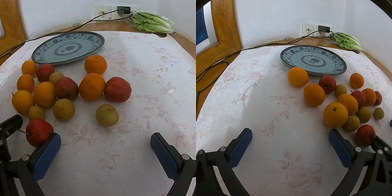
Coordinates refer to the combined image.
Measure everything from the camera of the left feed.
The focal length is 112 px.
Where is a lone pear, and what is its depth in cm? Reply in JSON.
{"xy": [106, 115], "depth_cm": 11.2}
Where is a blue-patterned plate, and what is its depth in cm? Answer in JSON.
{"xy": [96, 43], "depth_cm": 23.7}
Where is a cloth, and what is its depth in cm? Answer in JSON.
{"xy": [178, 98], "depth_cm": 14.8}
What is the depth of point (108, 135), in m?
0.118
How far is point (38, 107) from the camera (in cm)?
11.4
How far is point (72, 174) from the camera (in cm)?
9.1
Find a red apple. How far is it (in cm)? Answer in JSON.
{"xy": [39, 132], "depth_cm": 8.9}
